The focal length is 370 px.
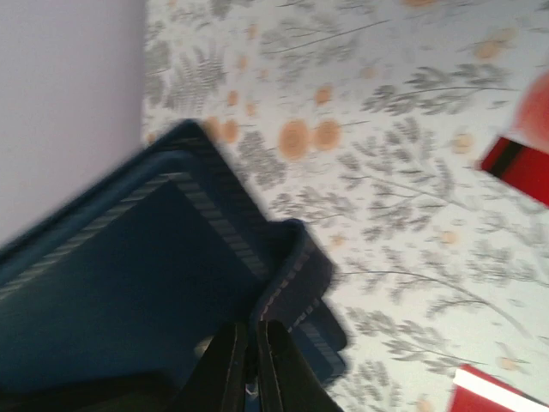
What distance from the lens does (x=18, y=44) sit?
50.7 centimetres

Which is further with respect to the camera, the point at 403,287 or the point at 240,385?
the point at 403,287

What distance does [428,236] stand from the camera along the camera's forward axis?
28.6 centimetres

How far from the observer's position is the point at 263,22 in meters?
0.405

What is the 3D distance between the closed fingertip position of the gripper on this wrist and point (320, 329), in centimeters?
3.2

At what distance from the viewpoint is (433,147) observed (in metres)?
0.282

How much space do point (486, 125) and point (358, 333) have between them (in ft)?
0.642

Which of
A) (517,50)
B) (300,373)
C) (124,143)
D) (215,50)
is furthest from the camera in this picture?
(124,143)

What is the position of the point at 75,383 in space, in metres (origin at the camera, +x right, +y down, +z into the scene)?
(-0.051, 0.045, 0.089)

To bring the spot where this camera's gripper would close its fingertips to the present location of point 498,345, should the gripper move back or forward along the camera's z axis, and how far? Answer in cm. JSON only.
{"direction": "forward", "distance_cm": 16.0}

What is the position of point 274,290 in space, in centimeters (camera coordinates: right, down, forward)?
(0.0, 2.2, 9.5)

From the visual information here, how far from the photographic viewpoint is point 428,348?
0.288 m

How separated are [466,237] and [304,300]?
8.03 inches

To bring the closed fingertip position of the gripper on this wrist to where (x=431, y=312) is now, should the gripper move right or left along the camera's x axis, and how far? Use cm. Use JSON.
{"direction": "right", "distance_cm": 12.3}

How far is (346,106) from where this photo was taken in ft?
1.095

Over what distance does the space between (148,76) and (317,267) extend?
22.97 inches

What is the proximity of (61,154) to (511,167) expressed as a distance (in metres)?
0.593

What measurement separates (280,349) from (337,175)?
0.920ft

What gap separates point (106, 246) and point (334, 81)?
12.13 inches

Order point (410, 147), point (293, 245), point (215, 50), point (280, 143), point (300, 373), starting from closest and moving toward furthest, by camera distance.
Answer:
point (300, 373), point (293, 245), point (410, 147), point (280, 143), point (215, 50)

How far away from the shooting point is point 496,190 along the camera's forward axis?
25.3 centimetres

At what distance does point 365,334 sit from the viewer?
1.070 feet

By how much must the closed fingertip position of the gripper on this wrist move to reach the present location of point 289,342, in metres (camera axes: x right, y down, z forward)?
(0.008, -0.006, -0.017)

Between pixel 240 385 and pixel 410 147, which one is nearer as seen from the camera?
pixel 240 385

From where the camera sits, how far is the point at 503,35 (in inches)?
9.79

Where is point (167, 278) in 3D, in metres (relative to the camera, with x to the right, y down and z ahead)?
(-0.024, 0.016, 0.082)

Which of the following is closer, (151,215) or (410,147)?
(151,215)
